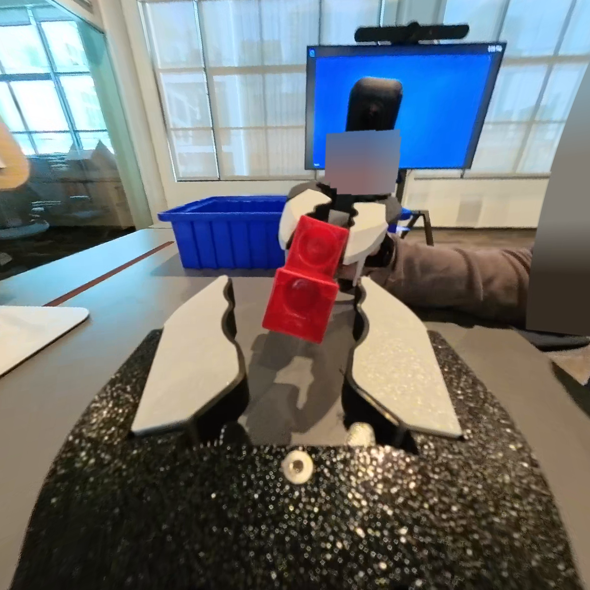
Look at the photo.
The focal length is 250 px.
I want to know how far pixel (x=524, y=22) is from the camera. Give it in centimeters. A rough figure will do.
It's about 300 centimeters away.
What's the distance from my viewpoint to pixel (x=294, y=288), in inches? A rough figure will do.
That's 5 inches.
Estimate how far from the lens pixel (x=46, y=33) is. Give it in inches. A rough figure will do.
It's roughly 122 inches from the lens.
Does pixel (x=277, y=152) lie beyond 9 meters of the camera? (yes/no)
no
